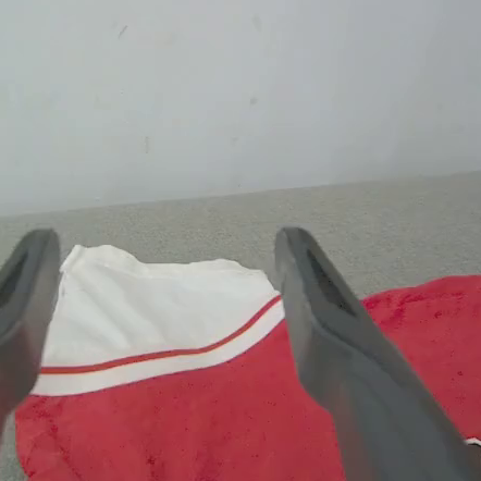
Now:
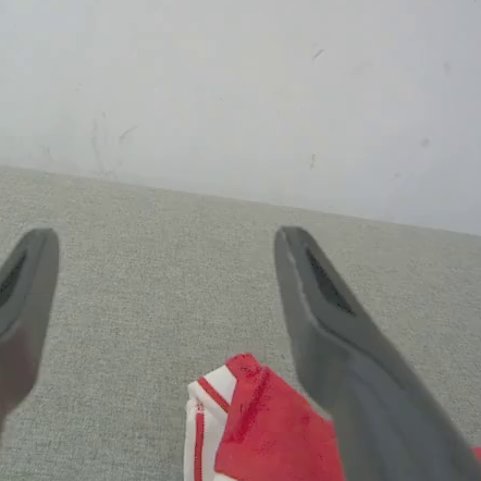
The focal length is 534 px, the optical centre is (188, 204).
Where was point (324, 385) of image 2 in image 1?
on the gripper
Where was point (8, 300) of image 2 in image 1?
on the gripper
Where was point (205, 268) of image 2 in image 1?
hidden
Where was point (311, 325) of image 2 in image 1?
on the gripper
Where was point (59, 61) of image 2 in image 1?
out of view
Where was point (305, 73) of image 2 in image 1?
[113, 55]
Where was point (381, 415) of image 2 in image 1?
on the gripper
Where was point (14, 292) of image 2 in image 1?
on the gripper
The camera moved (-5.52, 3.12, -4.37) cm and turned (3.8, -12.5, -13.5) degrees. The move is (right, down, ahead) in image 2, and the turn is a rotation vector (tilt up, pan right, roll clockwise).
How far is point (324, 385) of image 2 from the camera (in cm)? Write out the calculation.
In image 1: it moves with the camera, so can't triangulate
Depth by eye ≈ 8.1 cm
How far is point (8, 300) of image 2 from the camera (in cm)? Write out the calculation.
In image 1: it moves with the camera, so can't triangulate
Depth by eye ≈ 8.4 cm
